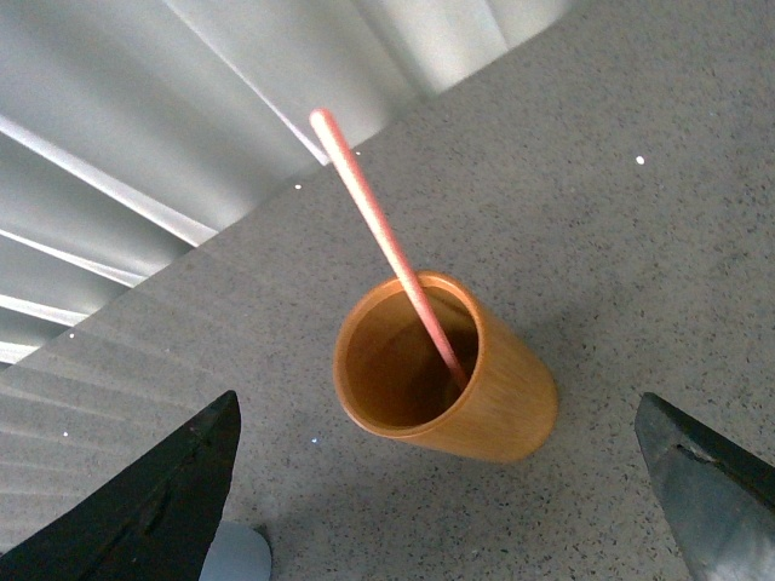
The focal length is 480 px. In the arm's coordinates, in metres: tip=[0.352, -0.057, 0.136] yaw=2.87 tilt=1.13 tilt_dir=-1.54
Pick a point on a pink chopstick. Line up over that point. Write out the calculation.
Pink chopstick: pixel (323, 124)
Spot straight below the gripper: (616, 510)
Offset right in the picture ≈ -0.048 m
Offset up in the picture ≈ 0.126 m
Picture right, in the arm's axes = (cos(yaw), sin(yaw)) = (cos(2.87), sin(2.87)) = (-0.963, 0.268)
Picture up, in the arm's axes = (-sin(yaw), cos(yaw)) = (-0.268, -0.963)
Move = offset right × picture right + offset up × picture up = -0.048 × (-0.963, 0.268) + 0.126 × (-0.268, -0.963) = (0.012, -0.134) m
Goal = tip + move = (0.352, -0.057) + (0.012, -0.134) = (0.364, -0.191) m
Distance to move = √(0.012² + (-0.134)²) = 0.135 m
Lined up before moving (within 0.02 m)? 0.135 ≥ 0.02, so no
